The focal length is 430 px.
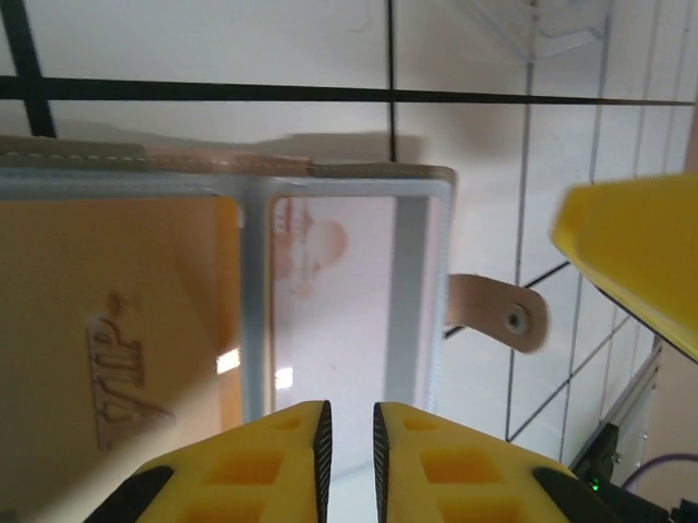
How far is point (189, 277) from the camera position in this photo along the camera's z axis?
3.68 inches

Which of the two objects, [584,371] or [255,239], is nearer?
[255,239]

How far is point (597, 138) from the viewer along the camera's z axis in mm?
280

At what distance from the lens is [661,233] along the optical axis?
77mm

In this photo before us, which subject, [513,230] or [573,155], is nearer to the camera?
[513,230]

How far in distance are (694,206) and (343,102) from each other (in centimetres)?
9.1

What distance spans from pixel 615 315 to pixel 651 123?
0.17 meters

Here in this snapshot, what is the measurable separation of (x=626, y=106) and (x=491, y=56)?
0.642 ft

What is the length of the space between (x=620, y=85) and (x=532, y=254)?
0.499 ft

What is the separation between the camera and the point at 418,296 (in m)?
0.14

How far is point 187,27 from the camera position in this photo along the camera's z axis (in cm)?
9.5

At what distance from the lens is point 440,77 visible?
15.7 centimetres

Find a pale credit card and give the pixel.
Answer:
(328, 295)

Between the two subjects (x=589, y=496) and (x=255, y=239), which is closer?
(x=589, y=496)

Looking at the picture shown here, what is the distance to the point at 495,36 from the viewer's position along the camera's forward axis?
17.7 cm

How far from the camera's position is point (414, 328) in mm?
139

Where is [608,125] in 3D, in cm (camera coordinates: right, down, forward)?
(17.7, -9.4, 28.9)

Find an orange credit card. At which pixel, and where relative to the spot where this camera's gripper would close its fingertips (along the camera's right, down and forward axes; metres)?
(121, 316), offset (-0.046, -0.024, -0.009)

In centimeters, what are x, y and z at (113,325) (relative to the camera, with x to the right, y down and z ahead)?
(-4.6, 1.2, 8.4)
